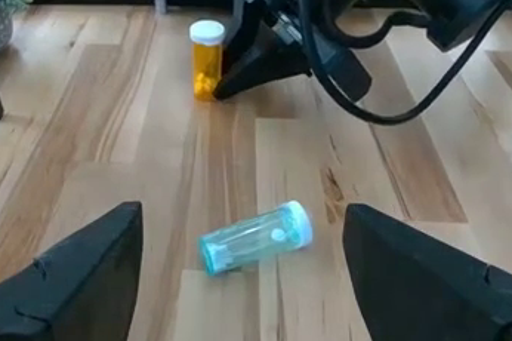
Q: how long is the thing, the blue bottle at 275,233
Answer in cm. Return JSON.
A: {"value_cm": 6.4}
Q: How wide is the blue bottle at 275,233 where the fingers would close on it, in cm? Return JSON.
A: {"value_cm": 2.2}
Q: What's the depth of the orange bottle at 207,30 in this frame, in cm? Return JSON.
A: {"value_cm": 37.3}
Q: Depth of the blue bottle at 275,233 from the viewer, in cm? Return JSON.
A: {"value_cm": 27.7}
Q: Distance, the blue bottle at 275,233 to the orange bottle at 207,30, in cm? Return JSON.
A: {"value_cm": 17.4}
